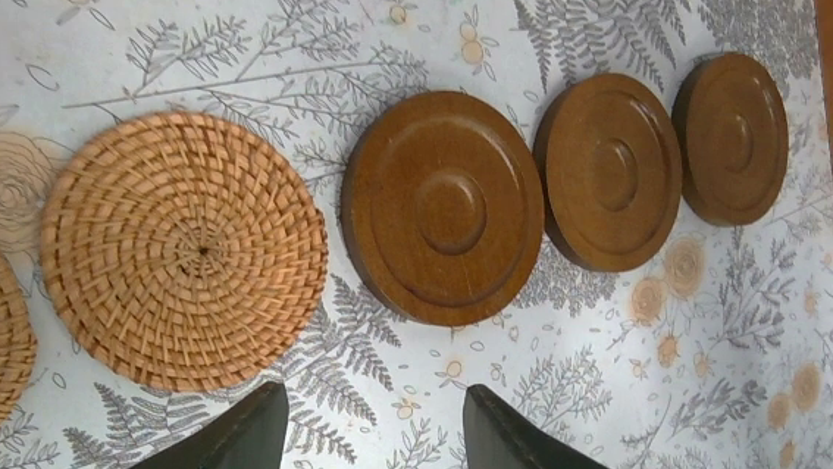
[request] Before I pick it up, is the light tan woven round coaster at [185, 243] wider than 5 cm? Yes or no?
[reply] Yes
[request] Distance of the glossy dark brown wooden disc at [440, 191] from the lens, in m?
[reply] 0.270 m
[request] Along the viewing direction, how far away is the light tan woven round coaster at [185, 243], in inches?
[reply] 8.6 in
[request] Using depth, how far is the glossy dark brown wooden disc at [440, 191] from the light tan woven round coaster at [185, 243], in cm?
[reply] 11.8 cm
